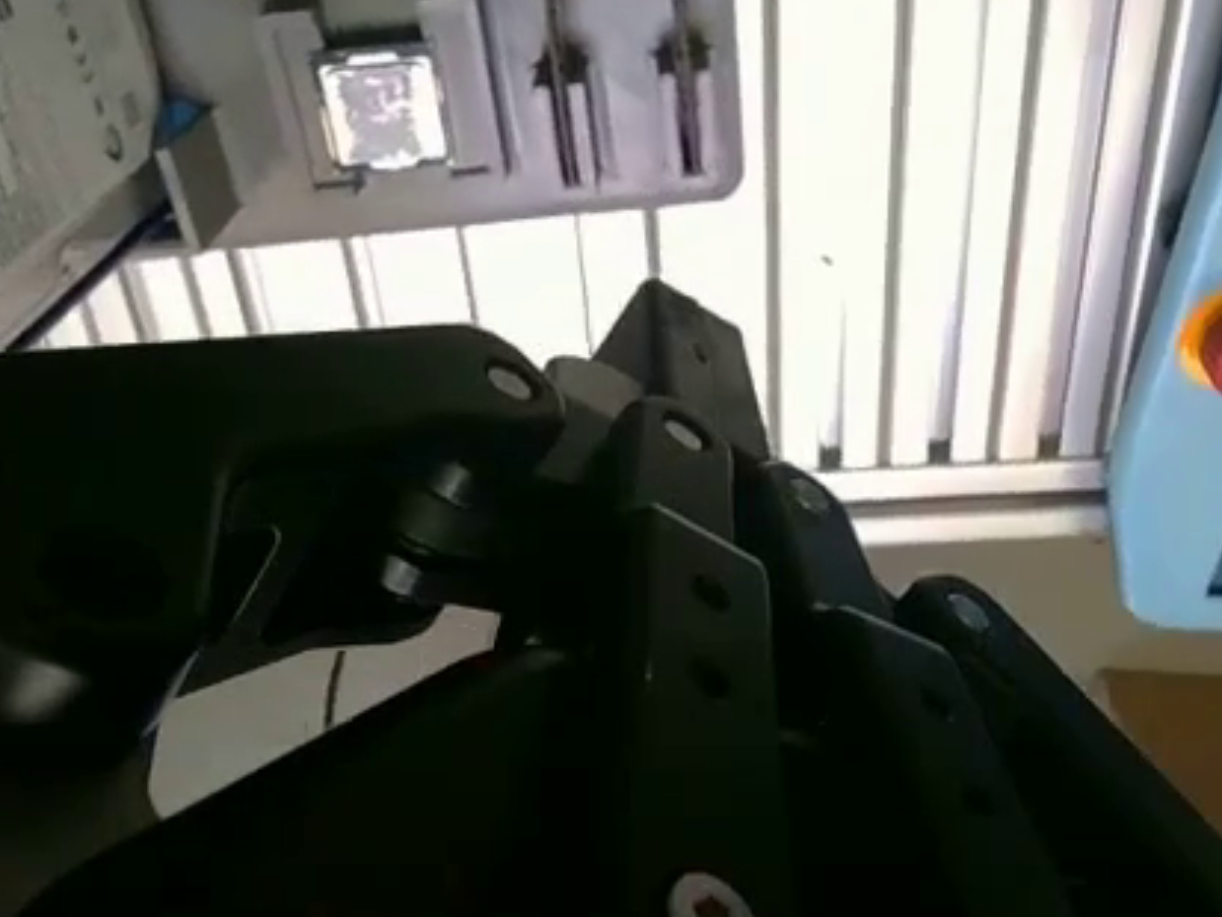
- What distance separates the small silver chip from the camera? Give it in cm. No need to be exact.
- roughly 34 centimeters
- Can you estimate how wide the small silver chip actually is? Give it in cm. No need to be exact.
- roughly 4 centimeters
